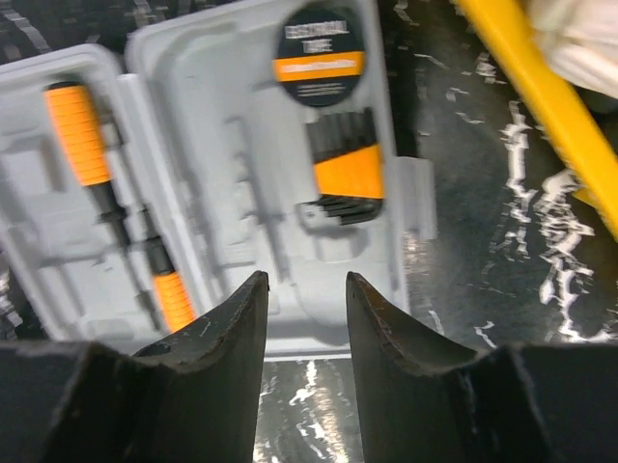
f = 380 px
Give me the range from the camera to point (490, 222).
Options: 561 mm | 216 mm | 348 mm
216 mm
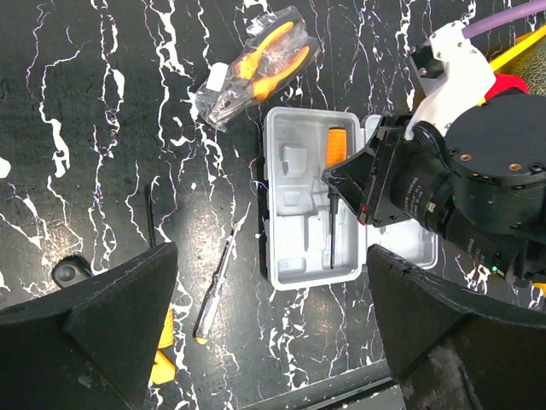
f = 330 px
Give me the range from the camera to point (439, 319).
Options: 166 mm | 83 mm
83 mm
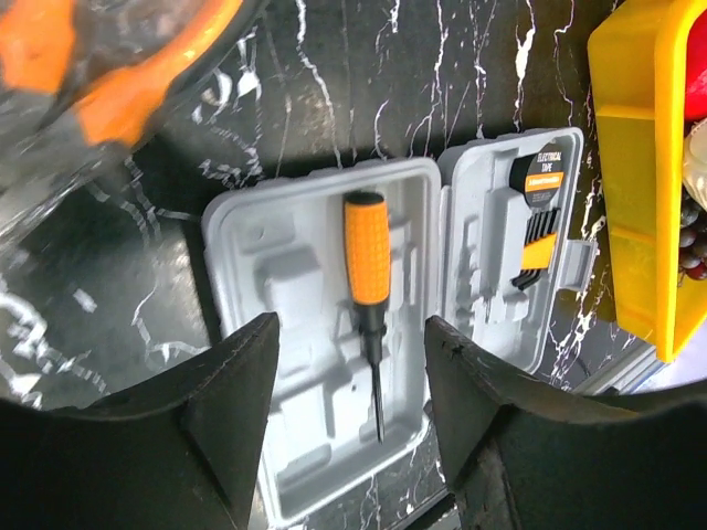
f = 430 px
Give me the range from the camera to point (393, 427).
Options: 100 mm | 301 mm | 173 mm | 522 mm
301 mm
